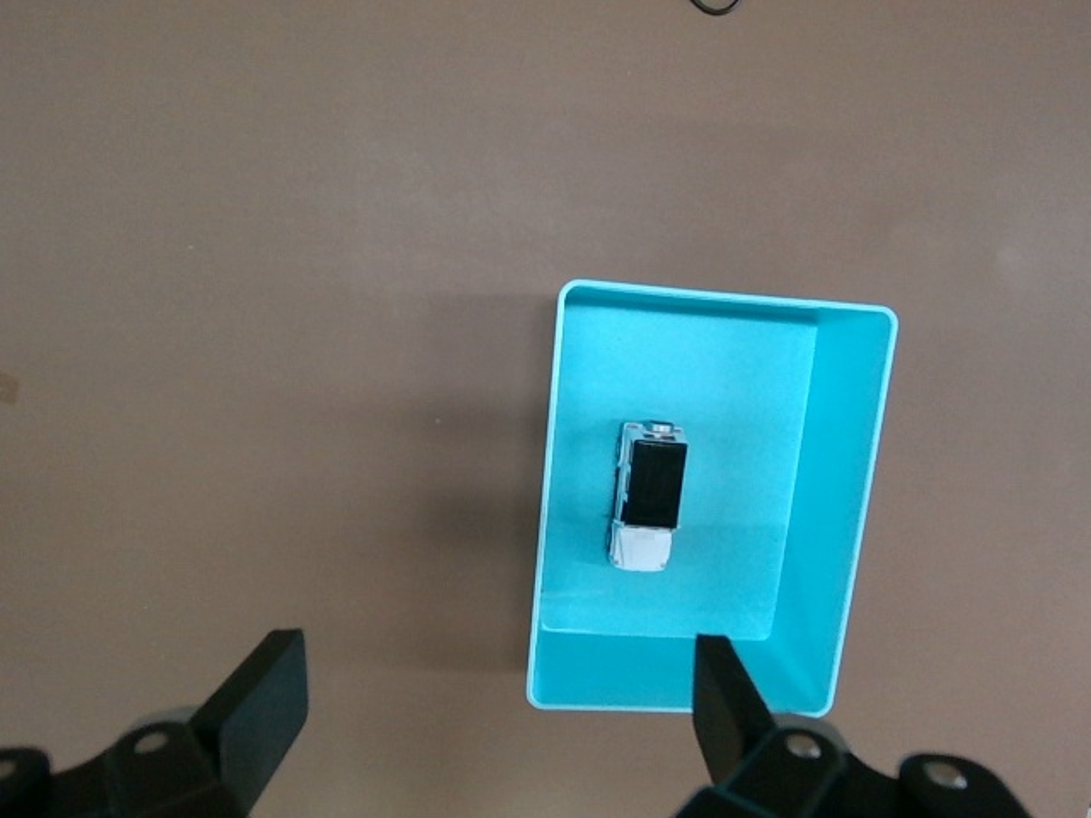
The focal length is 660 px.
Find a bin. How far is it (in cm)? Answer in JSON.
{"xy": [842, 495], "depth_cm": 50.8}
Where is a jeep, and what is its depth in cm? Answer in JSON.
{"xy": [650, 495], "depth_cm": 52.4}
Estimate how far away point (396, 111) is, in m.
0.512
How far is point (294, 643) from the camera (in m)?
0.145
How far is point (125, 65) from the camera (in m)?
0.495
